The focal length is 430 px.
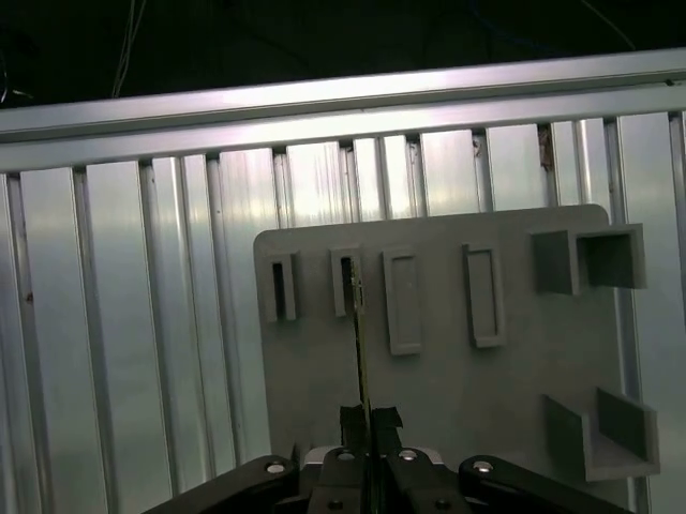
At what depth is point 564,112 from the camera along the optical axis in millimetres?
252

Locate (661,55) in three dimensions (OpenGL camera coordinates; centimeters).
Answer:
(19.1, 12.4, -25.1)

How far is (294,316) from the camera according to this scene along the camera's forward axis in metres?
0.221

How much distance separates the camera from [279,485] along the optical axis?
3.97 inches

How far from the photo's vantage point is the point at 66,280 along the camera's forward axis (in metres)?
0.251

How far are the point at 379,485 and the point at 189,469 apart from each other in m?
0.180

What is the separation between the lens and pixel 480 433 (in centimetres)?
24.6

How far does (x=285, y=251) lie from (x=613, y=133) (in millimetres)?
211

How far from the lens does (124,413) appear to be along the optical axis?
252mm

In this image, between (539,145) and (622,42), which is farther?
(622,42)

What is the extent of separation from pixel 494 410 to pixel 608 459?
0.059 m

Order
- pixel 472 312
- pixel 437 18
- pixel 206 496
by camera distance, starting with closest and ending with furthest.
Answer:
pixel 206 496 < pixel 472 312 < pixel 437 18

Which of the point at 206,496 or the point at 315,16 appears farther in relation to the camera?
the point at 315,16

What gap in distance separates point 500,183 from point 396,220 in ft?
0.222

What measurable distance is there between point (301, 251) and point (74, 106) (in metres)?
0.160

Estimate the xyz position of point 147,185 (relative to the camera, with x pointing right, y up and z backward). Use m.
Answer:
(-0.119, 0.046, -0.256)

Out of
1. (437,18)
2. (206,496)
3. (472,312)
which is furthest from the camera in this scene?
(437,18)

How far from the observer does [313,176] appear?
9.92 inches

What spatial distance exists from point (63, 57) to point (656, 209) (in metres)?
1.296

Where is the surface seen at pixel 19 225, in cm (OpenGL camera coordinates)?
(-19.6, 2.2, -25.4)

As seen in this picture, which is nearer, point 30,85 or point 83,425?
point 83,425

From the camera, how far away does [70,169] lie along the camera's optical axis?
25.0 centimetres

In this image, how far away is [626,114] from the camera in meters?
0.252
